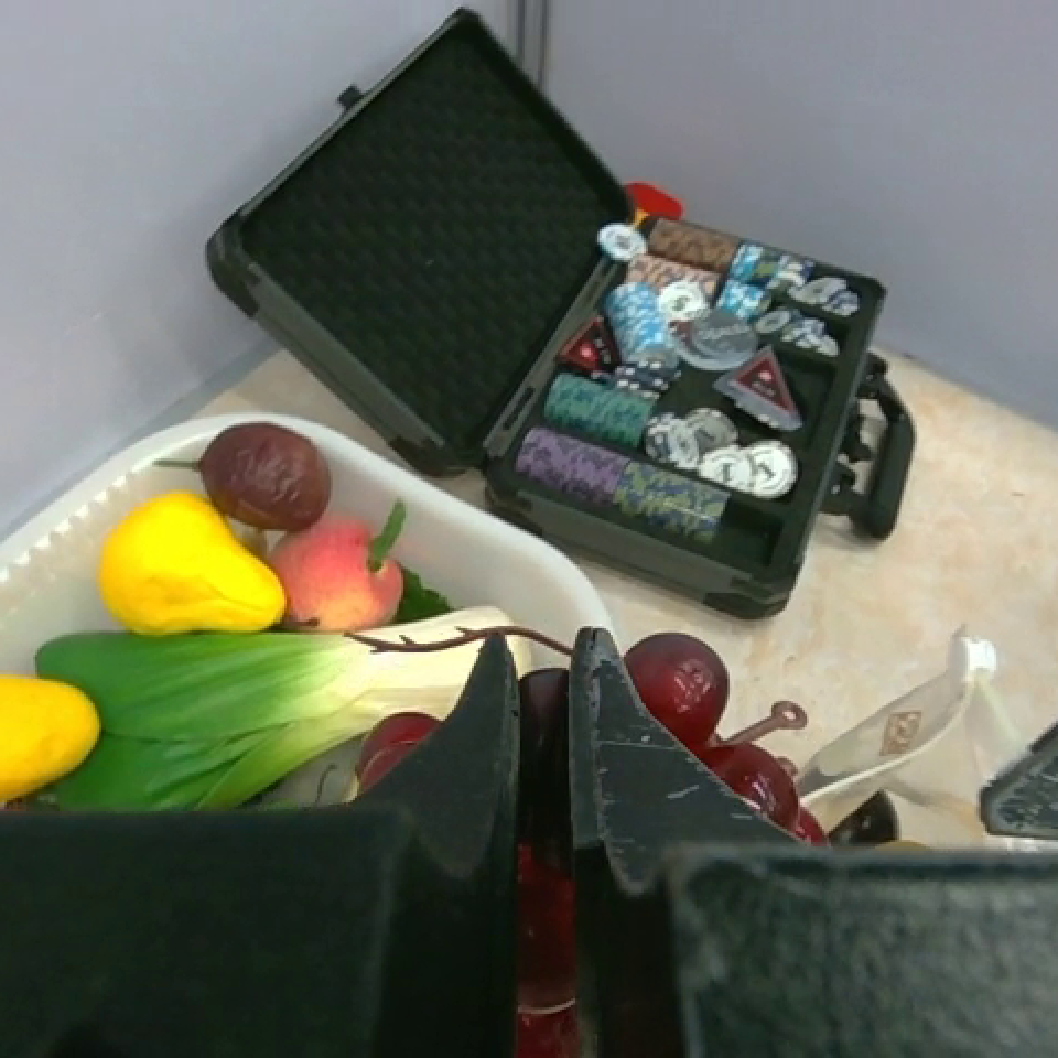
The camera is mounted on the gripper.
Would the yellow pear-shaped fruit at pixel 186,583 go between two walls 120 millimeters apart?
Yes.
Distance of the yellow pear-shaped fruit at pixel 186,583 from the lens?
Approximately 45.5 centimeters.
